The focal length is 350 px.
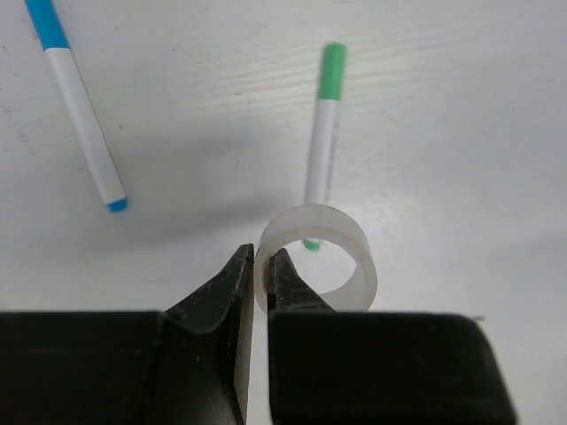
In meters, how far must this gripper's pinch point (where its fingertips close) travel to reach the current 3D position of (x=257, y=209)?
0.075

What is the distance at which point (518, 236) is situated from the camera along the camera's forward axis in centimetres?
24.3

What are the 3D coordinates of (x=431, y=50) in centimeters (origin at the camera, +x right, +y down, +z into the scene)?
(9.2, -9.9, 20.6)

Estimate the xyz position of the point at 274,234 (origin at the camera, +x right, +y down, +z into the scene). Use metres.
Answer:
(-0.001, 0.007, 0.132)

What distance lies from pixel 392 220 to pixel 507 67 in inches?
4.59

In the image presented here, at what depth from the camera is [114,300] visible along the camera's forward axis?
8.98 inches

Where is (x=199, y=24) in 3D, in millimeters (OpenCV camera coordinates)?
(-43, -107, 192)

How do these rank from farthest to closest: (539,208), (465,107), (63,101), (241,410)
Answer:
(539,208), (465,107), (63,101), (241,410)

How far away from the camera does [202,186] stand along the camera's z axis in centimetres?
21.4

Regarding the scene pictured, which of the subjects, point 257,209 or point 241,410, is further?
point 257,209

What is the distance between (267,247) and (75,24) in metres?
0.166

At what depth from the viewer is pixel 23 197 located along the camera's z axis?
0.207 metres

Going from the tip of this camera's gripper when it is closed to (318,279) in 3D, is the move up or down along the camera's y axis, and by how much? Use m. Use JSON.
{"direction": "down", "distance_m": 0.026}

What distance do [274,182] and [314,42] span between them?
8.5 cm

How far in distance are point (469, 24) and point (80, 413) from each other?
255 millimetres

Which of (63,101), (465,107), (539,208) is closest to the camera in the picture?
(63,101)

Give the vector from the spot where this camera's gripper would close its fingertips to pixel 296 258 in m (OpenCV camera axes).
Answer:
(0.018, 0.011, 0.083)

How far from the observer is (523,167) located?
23.0 centimetres

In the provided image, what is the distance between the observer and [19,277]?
219 mm

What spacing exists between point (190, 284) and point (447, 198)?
18.1 cm

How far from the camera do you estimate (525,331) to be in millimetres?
263

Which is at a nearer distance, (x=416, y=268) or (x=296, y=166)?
(x=296, y=166)

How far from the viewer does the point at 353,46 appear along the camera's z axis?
202mm

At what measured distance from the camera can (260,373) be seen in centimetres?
25.1

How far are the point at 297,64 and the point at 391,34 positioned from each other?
5.8 centimetres

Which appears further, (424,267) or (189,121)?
(424,267)

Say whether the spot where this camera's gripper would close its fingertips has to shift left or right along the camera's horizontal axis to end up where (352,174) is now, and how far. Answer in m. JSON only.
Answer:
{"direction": "right", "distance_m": 0.053}
